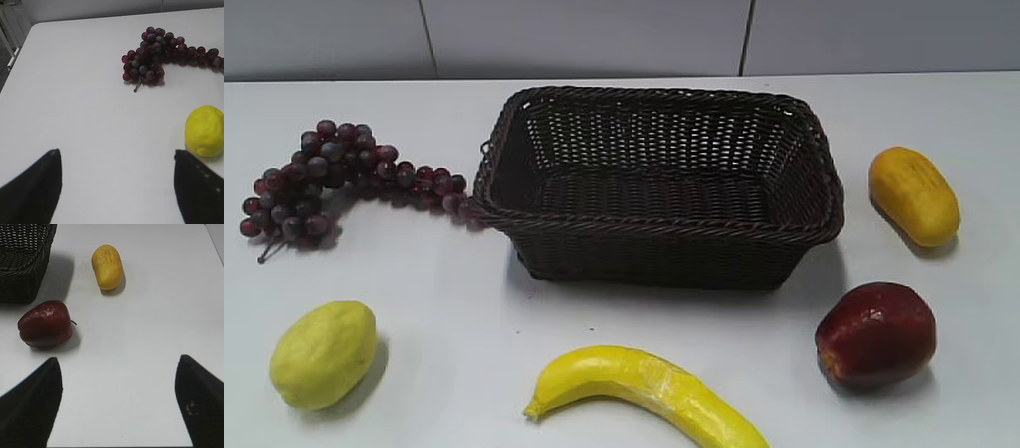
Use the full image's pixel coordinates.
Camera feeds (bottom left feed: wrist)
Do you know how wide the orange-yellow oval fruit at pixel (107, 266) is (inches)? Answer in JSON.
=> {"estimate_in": 2.3}
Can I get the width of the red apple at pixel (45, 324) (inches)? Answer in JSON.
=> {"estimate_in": 3.2}
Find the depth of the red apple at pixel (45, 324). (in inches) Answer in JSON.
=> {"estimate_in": 13.2}
